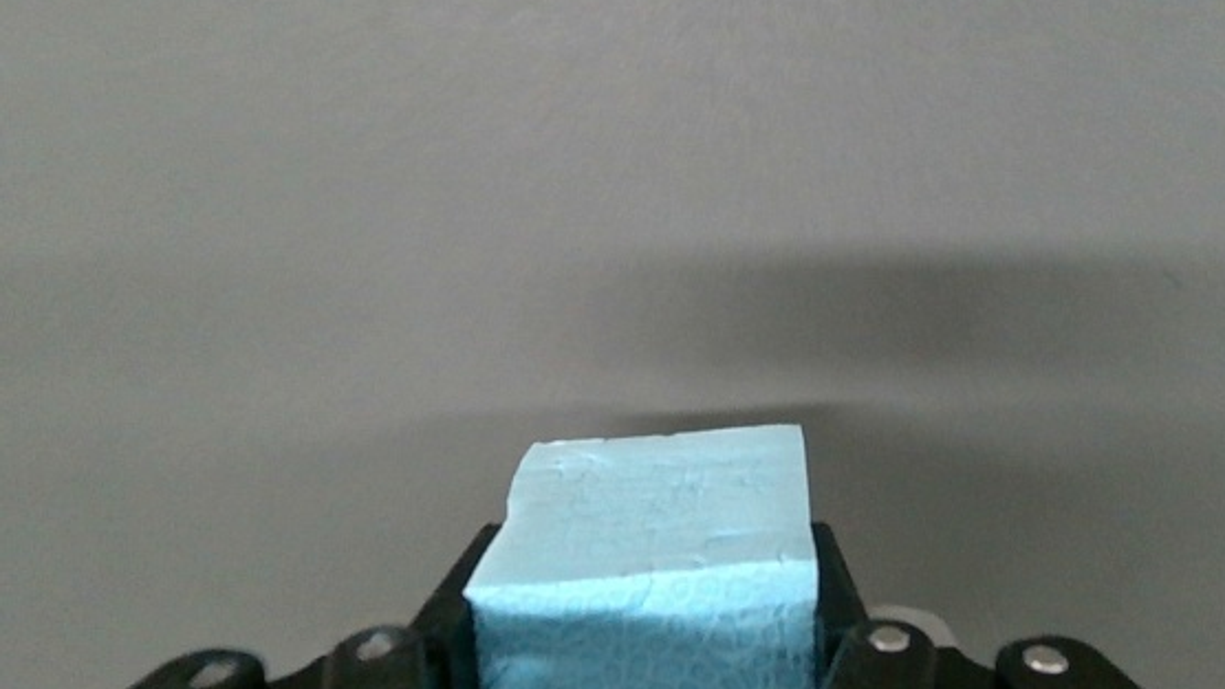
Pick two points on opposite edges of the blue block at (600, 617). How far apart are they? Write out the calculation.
True size ~ 5.2 cm
Endpoints: (477, 622), (814, 610)
Apparent size = sqrt((814 - 477)**2 + (622 - 610)**2) = 337 px
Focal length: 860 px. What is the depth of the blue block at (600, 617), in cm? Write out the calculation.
Distance from the camera = focal length * true size / apparent size = 860 * 5.2 / 337 = 13.3 cm
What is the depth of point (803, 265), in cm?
22.8
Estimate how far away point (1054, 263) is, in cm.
22.5
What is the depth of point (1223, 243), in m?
0.222
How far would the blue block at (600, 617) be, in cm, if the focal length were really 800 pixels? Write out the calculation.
Distance from the camera = focal length * true size / apparent size = 800 * 5.2 / 337 = 12.3 cm
